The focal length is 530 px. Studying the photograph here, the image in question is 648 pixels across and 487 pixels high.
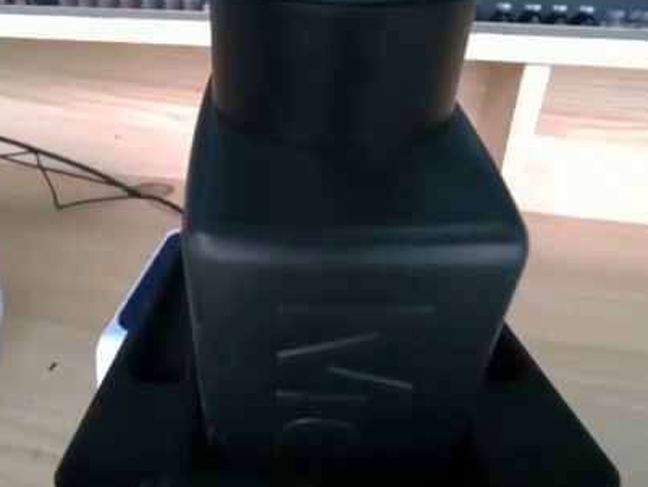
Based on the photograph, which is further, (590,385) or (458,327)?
(590,385)

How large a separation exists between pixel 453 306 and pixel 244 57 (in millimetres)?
38

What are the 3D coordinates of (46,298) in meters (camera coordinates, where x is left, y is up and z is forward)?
(0.202, -0.040, 0.362)

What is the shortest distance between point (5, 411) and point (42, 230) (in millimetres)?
236

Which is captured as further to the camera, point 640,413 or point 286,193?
point 640,413

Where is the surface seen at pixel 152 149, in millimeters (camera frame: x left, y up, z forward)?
(193, 105, 574)

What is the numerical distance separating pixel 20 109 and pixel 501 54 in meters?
0.505

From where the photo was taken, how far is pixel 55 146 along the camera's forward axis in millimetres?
580

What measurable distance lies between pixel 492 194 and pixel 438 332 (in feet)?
0.057

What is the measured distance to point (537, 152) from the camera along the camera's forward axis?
53.3 centimetres

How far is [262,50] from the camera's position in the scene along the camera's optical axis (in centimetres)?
6.1

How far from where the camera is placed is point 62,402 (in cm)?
27.6

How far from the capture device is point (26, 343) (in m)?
0.317

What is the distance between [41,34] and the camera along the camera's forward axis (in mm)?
420

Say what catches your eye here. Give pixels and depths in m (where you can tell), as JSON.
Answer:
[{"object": "black bottle", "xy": [351, 277], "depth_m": 0.059}, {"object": "scanner", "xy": [133, 303]}]

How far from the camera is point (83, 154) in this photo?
58.1cm

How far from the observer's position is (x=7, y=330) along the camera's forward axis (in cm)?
32.6

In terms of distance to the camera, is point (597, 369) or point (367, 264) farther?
point (597, 369)
